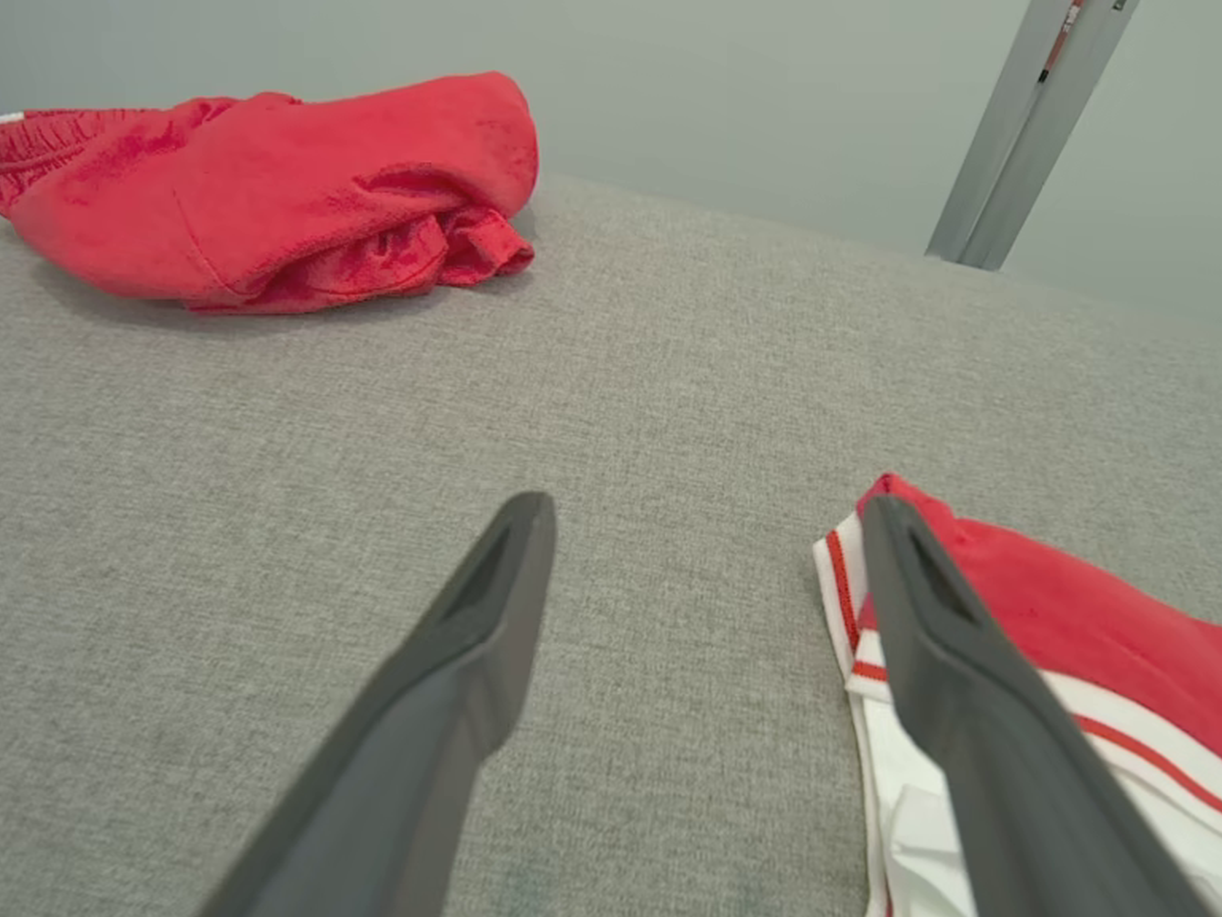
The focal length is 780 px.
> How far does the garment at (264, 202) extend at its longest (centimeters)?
approx. 18.2 cm
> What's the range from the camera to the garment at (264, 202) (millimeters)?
approx. 256 mm
